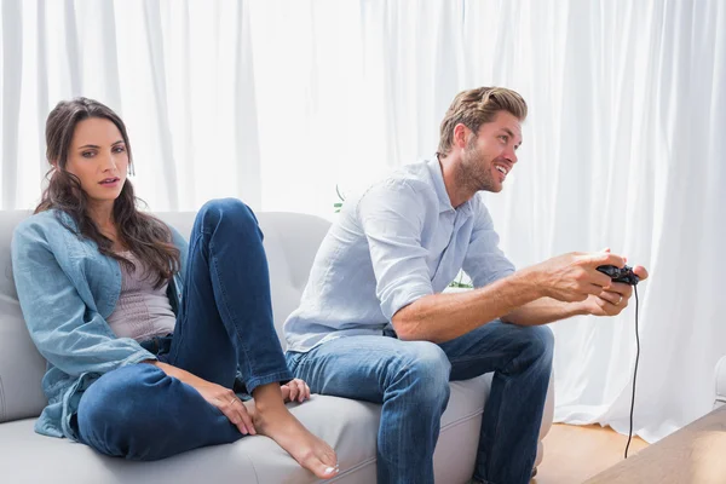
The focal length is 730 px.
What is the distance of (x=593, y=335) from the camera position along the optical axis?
291cm

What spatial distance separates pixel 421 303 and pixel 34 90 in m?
1.38

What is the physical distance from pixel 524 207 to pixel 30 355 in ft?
7.08

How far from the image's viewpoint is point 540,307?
1.84m

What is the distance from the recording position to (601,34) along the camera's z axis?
114 inches

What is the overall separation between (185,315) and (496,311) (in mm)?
660

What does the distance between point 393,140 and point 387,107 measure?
0.16m

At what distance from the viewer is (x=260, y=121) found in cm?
309

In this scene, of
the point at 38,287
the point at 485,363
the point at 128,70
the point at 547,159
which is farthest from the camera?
the point at 547,159

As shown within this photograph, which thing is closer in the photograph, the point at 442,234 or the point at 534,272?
the point at 534,272

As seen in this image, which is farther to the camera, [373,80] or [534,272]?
[373,80]

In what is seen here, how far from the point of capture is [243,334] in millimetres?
1461

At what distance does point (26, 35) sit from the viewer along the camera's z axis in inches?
84.8

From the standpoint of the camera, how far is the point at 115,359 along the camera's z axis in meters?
1.40

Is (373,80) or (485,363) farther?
(373,80)

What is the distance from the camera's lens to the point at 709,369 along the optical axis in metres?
2.62

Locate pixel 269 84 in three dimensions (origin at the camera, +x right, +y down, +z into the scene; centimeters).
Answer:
(-40, -67, 310)

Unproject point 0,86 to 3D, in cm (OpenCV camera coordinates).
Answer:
(-104, -44, 207)

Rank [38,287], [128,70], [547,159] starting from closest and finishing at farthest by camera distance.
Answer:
[38,287] → [128,70] → [547,159]

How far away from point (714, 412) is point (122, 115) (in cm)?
191

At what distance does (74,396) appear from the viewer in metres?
1.38

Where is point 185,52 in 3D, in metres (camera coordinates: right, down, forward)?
(-0.64, -0.68, 2.61)

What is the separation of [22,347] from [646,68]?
233 cm
